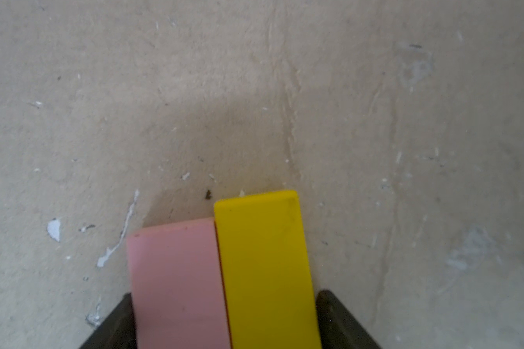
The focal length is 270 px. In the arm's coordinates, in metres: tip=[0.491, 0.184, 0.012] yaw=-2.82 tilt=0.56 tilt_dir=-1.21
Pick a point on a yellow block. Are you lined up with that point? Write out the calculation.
Yellow block: at (273, 323)
Spot straight below the gripper: (224, 309)
Error right in the image ~ 0.016 m
Error up in the image ~ 0.001 m
Image right, in the arm's axes = (cos(yaw), sin(yaw)) = (cos(-2.82), sin(-2.82)) = (-0.949, -0.316)
Image up, in the arm's axes = (-sin(yaw), cos(yaw)) = (0.316, -0.949)
Move = error right * image right + error up * image up = 0.016 * (-0.949, -0.316) + 0.001 * (0.316, -0.949) = (-0.015, -0.006) m
Goal = tip + move = (0.491, 0.184) + (-0.015, -0.006) = (0.476, 0.178) m
Length of the move = sqrt((-0.015)**2 + (-0.006)**2) = 0.016 m
Lined up (within 0.02 m)? 0.016 < 0.02, so yes
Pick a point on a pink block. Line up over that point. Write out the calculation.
Pink block: at (174, 258)
Spot straight below the gripper: (224, 309)
Error right in the image ~ -0.015 m
Error up in the image ~ 0.020 m
Image right, in the arm's axes = (cos(yaw), sin(yaw)) = (cos(-2.82), sin(-2.82)) = (-0.949, -0.316)
Image up, in the arm's axes = (-sin(yaw), cos(yaw)) = (0.316, -0.949)
Move = error right * image right + error up * image up = -0.015 * (-0.949, -0.316) + 0.020 * (0.316, -0.949) = (0.021, -0.014) m
Goal = tip + move = (0.491, 0.184) + (0.021, -0.014) = (0.512, 0.170) m
Length of the move = sqrt(0.021**2 + (-0.014)**2) = 0.025 m
Lined up to begin with (within 0.02 m)? 0.025 >= 0.02, so no
